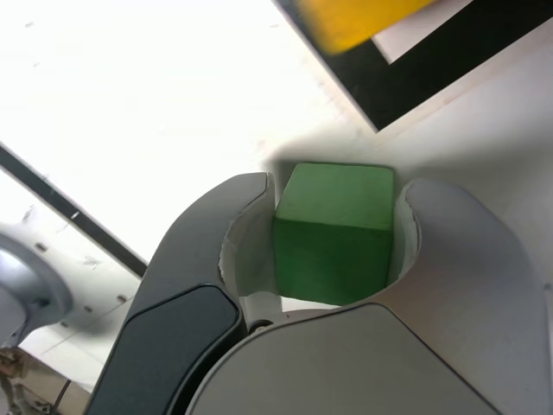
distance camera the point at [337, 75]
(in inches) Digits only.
4.8
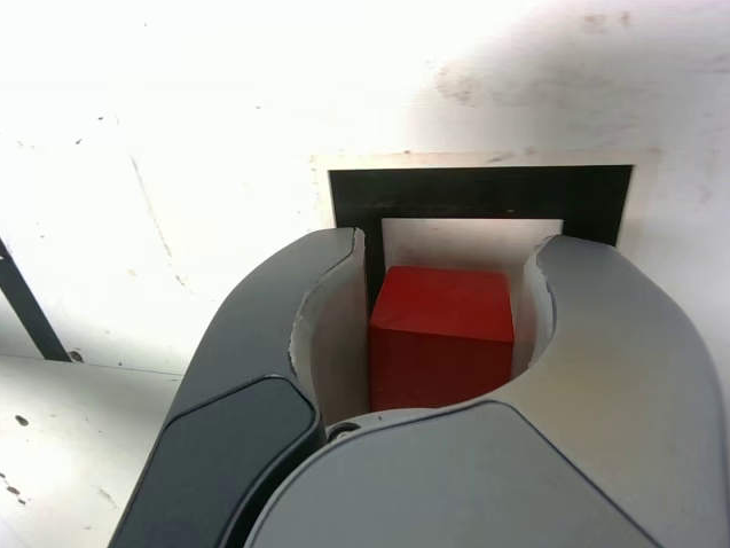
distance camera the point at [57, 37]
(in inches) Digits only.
6.0
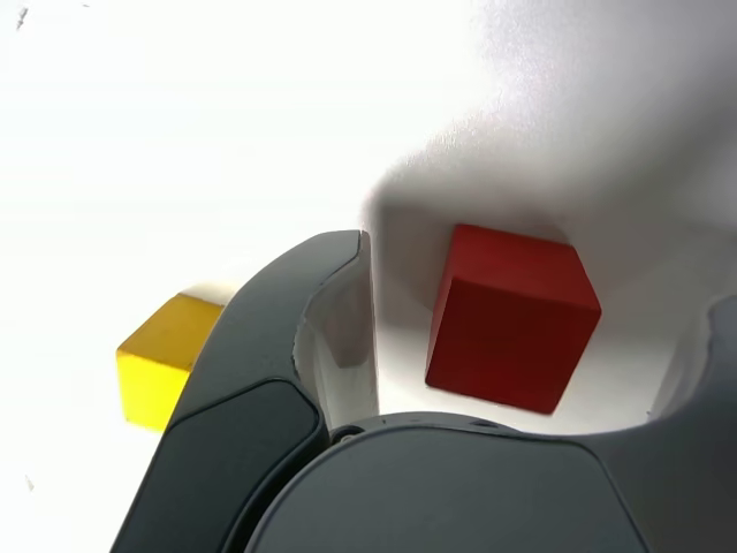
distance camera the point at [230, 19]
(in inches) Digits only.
5.4
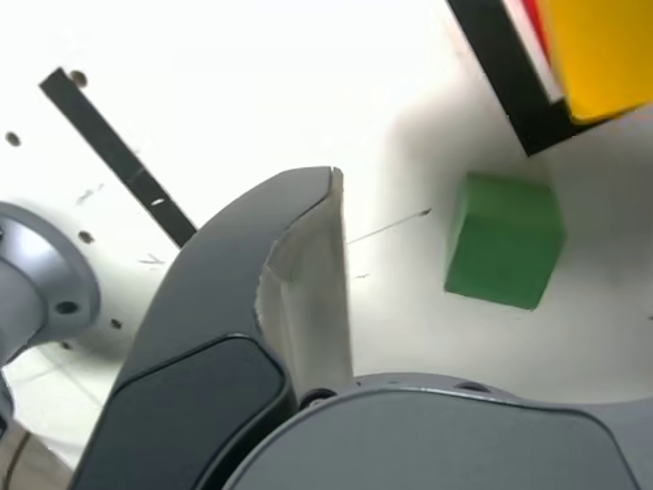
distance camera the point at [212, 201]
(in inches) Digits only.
10.7
